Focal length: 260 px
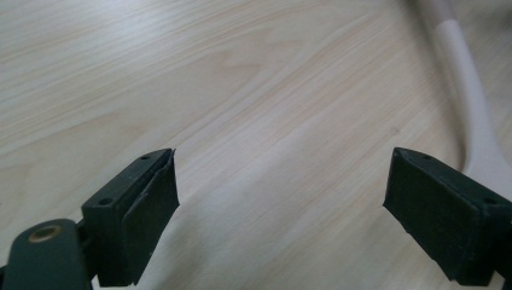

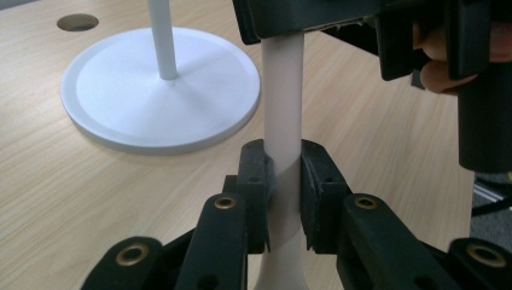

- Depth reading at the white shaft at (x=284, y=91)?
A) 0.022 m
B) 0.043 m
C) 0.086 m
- C
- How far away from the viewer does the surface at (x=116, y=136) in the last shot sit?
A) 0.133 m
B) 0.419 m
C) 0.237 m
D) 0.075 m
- C
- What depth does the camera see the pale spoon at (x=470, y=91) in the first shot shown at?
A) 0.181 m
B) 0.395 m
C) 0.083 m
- A
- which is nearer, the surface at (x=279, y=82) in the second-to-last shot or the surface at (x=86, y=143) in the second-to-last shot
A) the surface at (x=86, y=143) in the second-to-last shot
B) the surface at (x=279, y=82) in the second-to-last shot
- A
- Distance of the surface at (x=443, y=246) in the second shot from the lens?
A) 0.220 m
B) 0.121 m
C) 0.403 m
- A
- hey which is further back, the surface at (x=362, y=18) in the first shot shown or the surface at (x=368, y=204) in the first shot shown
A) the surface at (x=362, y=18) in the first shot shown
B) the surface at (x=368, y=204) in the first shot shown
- A
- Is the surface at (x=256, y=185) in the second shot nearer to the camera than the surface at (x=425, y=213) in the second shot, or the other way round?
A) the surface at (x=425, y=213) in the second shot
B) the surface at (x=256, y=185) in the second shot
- B
